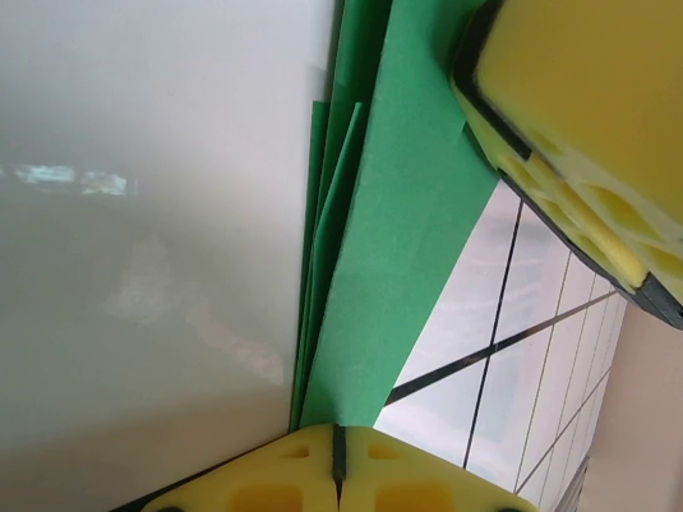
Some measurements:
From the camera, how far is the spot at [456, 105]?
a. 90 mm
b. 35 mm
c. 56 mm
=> a
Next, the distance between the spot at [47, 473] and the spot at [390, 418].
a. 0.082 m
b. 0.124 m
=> a
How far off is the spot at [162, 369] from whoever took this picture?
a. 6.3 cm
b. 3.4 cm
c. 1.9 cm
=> a
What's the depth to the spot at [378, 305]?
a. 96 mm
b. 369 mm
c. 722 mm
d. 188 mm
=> a
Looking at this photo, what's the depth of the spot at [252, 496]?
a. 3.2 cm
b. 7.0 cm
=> b
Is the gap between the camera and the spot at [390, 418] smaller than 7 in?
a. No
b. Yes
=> b
